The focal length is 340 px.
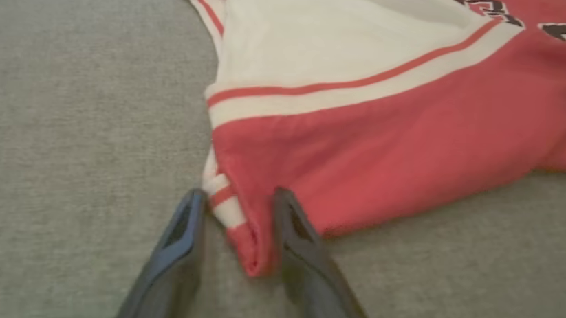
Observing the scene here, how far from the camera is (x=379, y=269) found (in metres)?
0.098

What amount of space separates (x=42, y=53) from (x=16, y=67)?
0.042 feet

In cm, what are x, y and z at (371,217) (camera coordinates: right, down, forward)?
(2.7, 1.8, 10.8)

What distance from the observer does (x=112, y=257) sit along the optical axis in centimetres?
8.4

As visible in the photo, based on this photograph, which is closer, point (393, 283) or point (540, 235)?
point (393, 283)

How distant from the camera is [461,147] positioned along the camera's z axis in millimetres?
129

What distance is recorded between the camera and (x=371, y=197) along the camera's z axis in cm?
11.1

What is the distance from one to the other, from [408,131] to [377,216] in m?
0.040

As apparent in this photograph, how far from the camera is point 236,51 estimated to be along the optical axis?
0.479 feet

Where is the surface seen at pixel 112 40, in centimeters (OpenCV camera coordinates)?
(-7.7, -5.4, 14.4)

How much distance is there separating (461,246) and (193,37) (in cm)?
13.6

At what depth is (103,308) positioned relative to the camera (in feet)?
0.250

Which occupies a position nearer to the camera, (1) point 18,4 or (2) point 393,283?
(2) point 393,283

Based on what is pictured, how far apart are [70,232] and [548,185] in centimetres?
16.6

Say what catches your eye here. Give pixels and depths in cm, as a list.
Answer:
- garment (416, 129): 13.3 cm

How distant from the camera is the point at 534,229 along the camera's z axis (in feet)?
0.388

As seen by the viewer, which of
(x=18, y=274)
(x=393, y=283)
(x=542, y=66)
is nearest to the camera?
(x=18, y=274)

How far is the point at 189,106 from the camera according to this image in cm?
12.4
